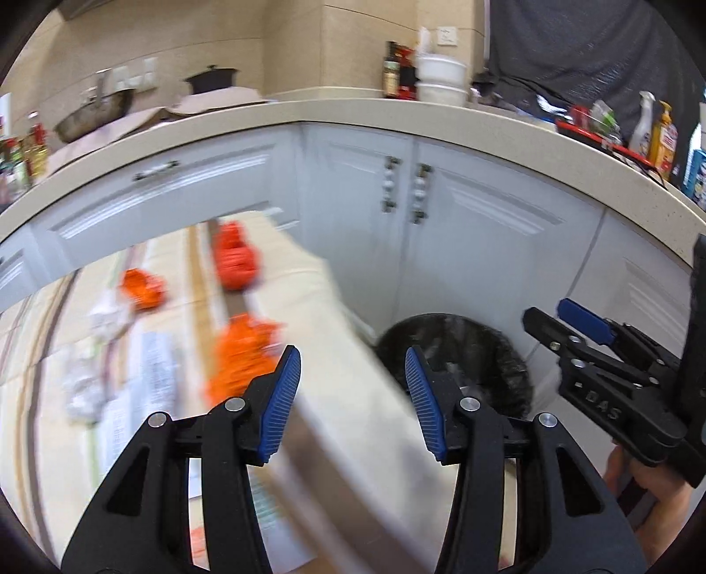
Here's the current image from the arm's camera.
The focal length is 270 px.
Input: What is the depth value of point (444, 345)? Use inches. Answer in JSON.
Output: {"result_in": 19.0}
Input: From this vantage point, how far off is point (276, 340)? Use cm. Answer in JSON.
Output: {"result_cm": 21.1}
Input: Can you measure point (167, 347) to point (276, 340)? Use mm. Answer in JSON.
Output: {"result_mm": 91}
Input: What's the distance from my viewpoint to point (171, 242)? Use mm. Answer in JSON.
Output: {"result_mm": 345}
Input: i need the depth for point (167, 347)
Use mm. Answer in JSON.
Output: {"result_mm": 173}
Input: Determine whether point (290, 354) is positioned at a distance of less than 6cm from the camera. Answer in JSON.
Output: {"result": false}
